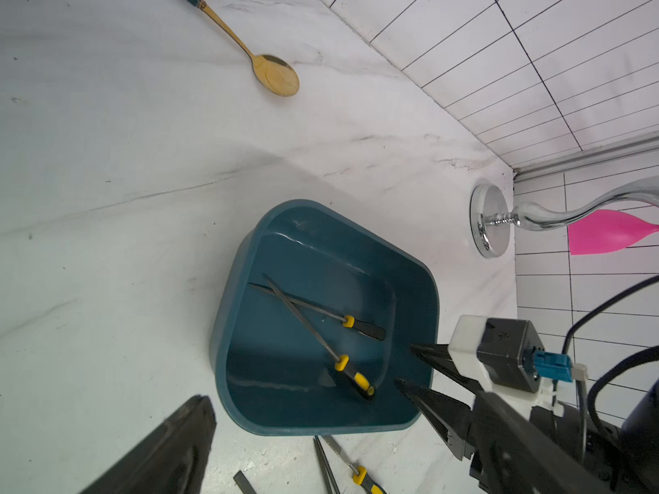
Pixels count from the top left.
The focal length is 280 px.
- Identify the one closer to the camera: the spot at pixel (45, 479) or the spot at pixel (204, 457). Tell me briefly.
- Looks like the spot at pixel (204, 457).
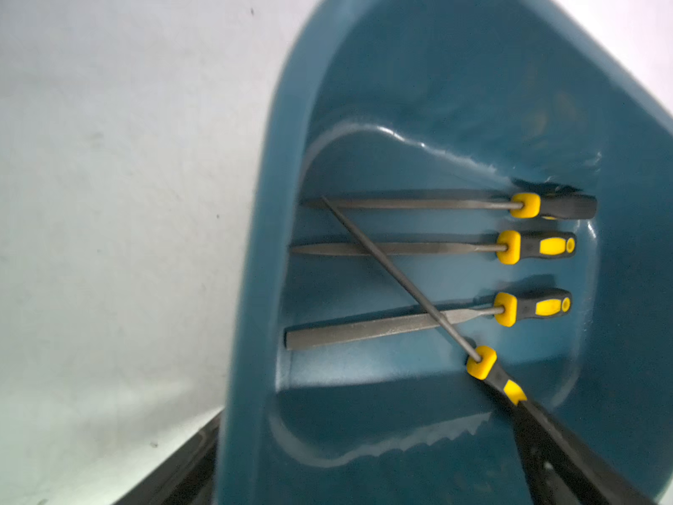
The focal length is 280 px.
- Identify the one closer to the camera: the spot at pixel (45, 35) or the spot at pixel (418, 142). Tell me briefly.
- Looks like the spot at pixel (45, 35).
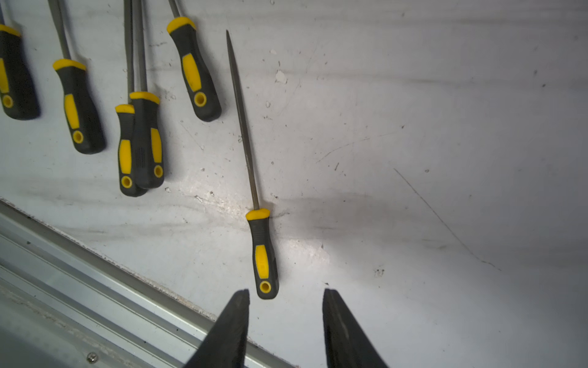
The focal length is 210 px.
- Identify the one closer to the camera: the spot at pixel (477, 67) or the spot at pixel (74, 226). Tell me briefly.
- Looks like the spot at pixel (477, 67).
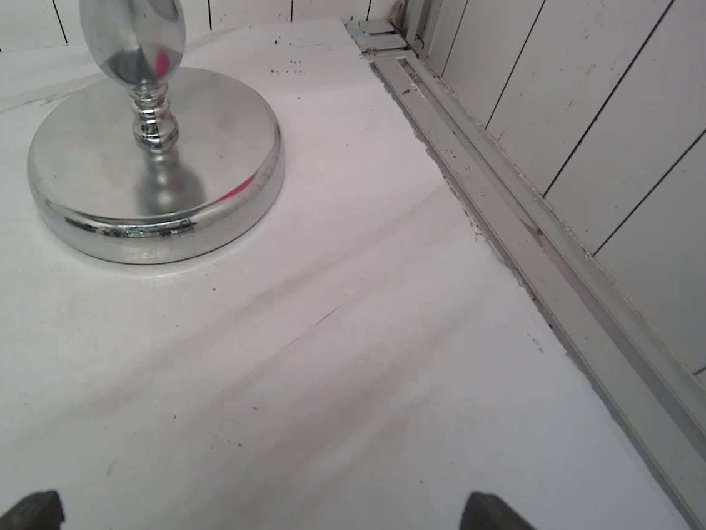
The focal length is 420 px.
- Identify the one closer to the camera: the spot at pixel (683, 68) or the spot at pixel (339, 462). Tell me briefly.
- Looks like the spot at pixel (339, 462).
